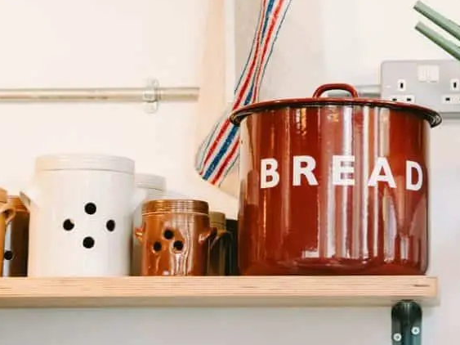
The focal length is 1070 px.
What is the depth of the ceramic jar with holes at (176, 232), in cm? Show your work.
Edges: (134, 234), (217, 234)
Physical span ≈ 9.4 cm
Span in the image = 217 - 134 = 83 px
Depth = focal length · physical span / span in the image = 1070 · 9.4 / 83 = 121.2 cm
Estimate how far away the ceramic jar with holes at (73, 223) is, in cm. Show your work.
Edges: (81, 153), (81, 277)
Physical span ≈ 14.0 cm
Span in the image = 277 - 153 = 124 px
Depth = focal length · physical span / span in the image = 1070 · 14.0 / 124 = 120.8 cm
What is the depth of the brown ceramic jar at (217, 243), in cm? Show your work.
Edges: (219, 211), (216, 275)
Physical span ≈ 7.6 cm
Span in the image = √((219 - 216)² + (275 - 211)²) = 64 px
Depth = focal length · physical span / span in the image = 1070 · 7.6 / 64 = 127.1 cm
